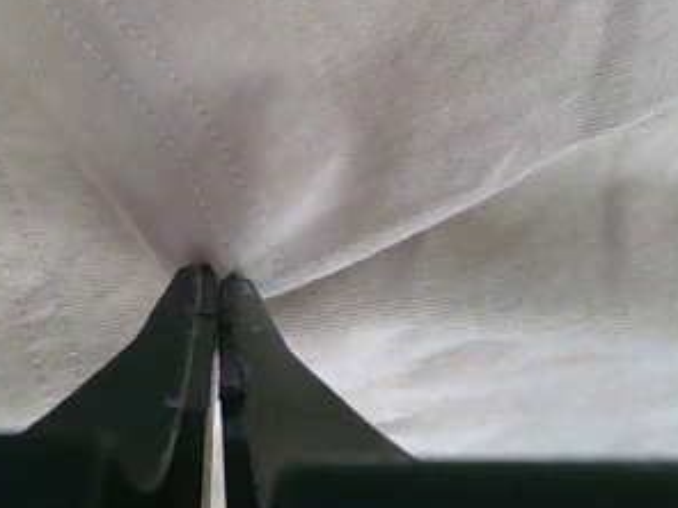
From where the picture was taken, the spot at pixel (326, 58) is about 0.133 m away.
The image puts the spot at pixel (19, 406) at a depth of 0.178 m.
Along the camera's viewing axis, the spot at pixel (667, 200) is 0.160 m out.
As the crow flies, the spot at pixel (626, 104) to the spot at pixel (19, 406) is 0.127 m.
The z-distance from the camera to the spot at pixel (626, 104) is 0.141 m.
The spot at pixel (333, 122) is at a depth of 0.139 m.
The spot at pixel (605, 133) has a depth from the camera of 0.148 m.
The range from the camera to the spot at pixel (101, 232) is 0.154 m.
